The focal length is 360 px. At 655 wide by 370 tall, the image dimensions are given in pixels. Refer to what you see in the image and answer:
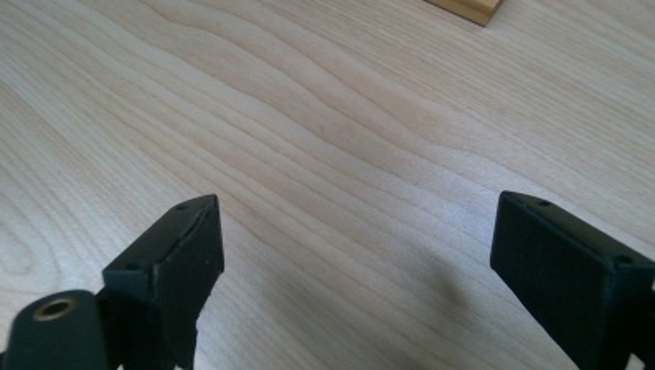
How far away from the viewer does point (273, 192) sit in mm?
133

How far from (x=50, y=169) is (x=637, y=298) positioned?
7.23 inches

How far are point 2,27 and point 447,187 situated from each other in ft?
0.71

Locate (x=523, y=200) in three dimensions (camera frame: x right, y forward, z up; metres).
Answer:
(0.046, 0.084, -0.004)

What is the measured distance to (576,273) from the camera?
6.8 centimetres

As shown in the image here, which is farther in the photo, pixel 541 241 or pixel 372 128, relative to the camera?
pixel 372 128

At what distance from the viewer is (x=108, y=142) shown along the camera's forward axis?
144mm

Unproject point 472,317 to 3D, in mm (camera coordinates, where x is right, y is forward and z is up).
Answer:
(46, 113, -42)

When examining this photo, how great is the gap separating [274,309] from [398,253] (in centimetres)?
4.5

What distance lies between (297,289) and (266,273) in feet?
0.04

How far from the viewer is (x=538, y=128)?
13.7 cm

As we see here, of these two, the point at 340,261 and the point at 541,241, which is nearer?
the point at 541,241

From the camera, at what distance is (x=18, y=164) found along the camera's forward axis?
14.3cm

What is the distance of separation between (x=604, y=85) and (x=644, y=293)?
115 mm

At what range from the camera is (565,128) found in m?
0.14

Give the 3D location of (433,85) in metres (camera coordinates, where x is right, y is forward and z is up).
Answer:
(0.043, 0.146, 0.041)

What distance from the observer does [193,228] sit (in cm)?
7.6

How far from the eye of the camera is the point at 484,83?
146mm

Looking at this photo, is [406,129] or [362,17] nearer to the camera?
[406,129]

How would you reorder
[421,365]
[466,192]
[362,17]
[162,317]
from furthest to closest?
[362,17]
[466,192]
[421,365]
[162,317]

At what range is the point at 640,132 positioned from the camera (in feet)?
0.44

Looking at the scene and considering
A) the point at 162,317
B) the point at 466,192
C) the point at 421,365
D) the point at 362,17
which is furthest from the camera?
the point at 362,17

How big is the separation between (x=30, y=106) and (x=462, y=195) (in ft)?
0.60
